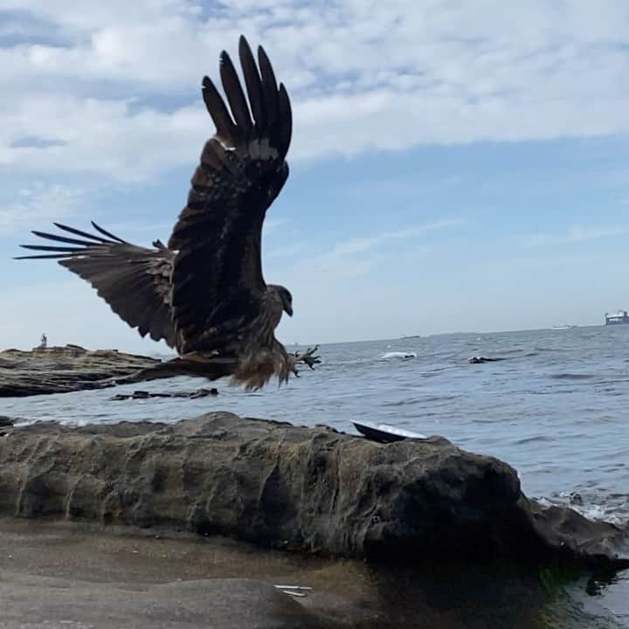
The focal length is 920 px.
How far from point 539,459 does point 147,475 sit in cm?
461

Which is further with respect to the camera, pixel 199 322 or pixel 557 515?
pixel 199 322

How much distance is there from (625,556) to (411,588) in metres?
1.52

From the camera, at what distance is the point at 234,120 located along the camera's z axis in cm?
537

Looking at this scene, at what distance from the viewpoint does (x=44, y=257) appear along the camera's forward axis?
7523 mm

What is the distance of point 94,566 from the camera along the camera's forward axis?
13.2 feet

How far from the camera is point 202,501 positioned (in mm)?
4602

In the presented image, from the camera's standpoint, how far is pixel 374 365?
128ft

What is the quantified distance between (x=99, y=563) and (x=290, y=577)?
2.77 ft

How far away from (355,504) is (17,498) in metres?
1.89

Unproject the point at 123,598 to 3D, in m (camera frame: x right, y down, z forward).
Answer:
(-0.67, 1.01, 3.27)

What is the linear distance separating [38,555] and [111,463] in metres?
0.82

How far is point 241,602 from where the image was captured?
3.39m

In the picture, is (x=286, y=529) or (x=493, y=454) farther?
(x=493, y=454)

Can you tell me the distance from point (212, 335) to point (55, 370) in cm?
1669

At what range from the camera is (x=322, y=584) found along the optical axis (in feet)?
13.1

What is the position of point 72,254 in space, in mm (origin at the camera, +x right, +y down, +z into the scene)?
(-1975, -489, 7555)

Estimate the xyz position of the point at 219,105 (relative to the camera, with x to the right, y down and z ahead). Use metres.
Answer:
(-0.55, -1.21, 5.33)

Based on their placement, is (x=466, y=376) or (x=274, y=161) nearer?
(x=274, y=161)

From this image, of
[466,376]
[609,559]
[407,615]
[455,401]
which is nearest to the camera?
[407,615]

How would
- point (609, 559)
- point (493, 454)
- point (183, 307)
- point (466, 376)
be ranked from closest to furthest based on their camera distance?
point (609, 559) → point (183, 307) → point (493, 454) → point (466, 376)

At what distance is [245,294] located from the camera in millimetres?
6262

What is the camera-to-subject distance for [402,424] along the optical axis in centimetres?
1183
